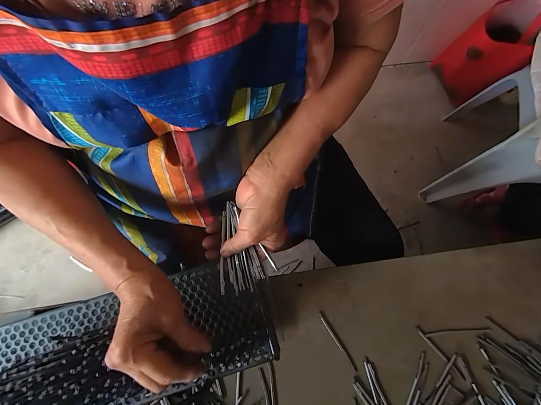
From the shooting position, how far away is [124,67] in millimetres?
145

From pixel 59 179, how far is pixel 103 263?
10.5 centimetres

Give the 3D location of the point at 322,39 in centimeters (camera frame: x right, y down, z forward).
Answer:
(4.2, -13.3, 20.9)

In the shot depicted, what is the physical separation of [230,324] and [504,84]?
1127mm

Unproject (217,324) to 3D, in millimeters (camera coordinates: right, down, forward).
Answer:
(-71, 165, 345)

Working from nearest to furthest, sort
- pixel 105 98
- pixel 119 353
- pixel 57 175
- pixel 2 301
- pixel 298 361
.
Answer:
pixel 105 98 → pixel 119 353 → pixel 57 175 → pixel 298 361 → pixel 2 301

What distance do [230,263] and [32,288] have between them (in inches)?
39.98

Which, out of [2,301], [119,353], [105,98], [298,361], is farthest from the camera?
[2,301]

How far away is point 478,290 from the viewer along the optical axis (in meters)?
0.434

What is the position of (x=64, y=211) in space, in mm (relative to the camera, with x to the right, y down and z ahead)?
(-217, 9, 270)

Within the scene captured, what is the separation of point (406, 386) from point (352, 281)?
18.2 centimetres

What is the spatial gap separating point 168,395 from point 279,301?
22.0 cm

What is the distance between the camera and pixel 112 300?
1.159 ft

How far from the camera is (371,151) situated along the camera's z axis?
108.6 cm

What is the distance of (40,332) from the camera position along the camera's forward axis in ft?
1.117

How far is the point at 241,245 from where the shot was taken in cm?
29.8

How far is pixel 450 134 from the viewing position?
39.37 inches

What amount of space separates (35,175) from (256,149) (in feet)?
0.765

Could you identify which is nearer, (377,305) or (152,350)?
(152,350)

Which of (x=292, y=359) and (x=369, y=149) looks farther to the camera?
(x=369, y=149)

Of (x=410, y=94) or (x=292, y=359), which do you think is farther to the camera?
(x=410, y=94)

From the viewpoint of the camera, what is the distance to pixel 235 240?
0.985 feet

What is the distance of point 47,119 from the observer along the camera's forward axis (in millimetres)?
199
